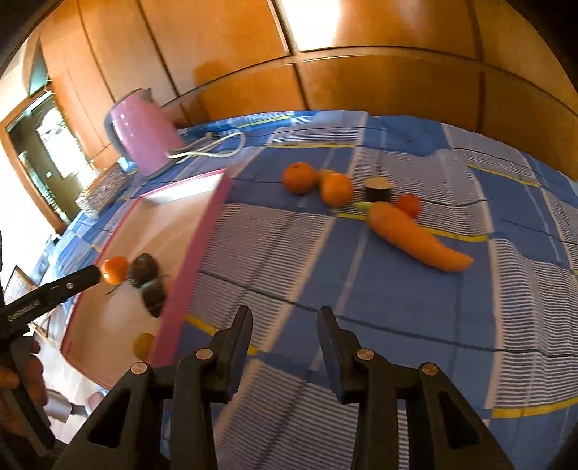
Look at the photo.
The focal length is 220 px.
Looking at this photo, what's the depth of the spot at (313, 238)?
21.1 centimeters.

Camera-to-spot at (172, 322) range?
16.0 centimeters.

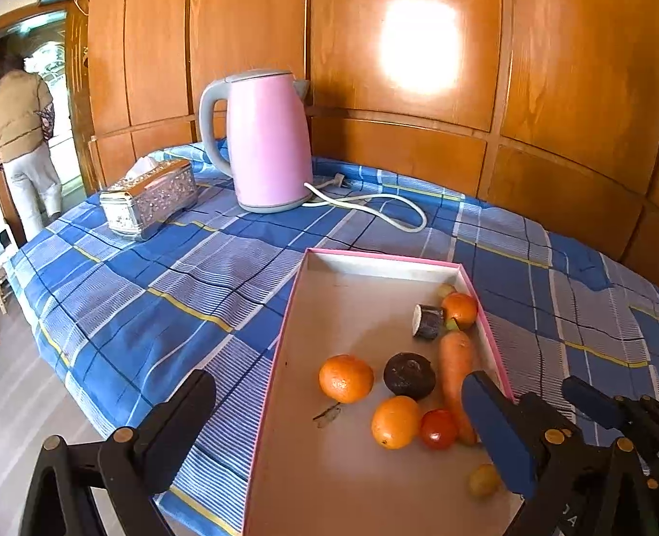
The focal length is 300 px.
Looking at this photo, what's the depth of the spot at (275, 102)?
40.2 centimeters.

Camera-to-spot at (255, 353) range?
25.7 centimeters.

